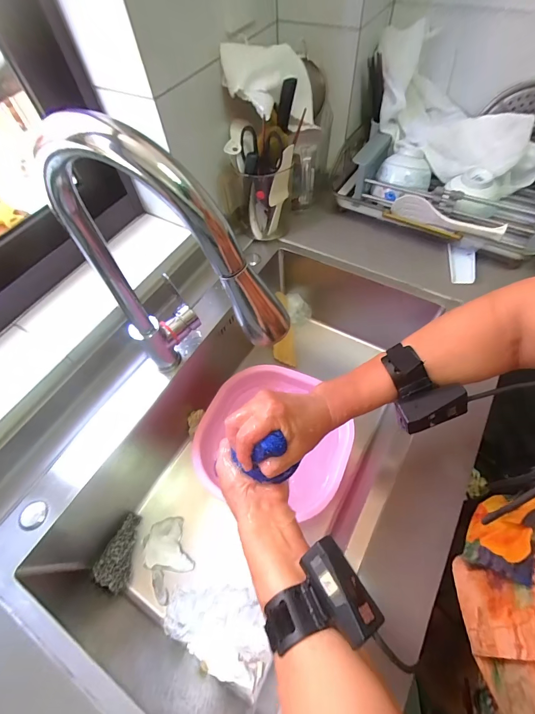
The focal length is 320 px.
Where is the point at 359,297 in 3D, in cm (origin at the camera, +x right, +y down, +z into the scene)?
(23.6, -15.3, 82.3)

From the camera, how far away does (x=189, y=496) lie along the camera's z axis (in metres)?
0.623

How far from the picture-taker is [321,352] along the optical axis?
0.838 metres

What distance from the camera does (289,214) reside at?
0.767 m

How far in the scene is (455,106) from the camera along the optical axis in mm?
704

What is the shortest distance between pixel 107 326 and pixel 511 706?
0.633 meters

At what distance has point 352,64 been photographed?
0.649 m

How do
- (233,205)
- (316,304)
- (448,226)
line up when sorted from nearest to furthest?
(448,226) < (233,205) < (316,304)

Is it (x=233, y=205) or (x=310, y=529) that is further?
(x=233, y=205)

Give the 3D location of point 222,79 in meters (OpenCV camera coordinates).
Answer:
(-0.076, -0.467, 0.542)

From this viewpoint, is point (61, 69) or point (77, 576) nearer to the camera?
point (61, 69)

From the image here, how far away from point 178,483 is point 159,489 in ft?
0.128

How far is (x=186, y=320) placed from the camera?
53.5cm

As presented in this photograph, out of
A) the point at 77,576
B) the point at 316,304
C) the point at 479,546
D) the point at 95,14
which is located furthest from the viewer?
the point at 316,304

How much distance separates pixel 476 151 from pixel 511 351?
1.655 feet

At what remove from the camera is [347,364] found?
840mm

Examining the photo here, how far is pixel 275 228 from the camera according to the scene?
709 mm

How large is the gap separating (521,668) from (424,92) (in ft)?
3.000

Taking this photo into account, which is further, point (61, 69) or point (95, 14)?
point (61, 69)

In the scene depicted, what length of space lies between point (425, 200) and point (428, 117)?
22.7cm

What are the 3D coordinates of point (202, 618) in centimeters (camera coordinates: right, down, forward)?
(-10.5, 42.0, 51.9)

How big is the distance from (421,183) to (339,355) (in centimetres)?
41.2

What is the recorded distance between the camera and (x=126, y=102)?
1.619 ft
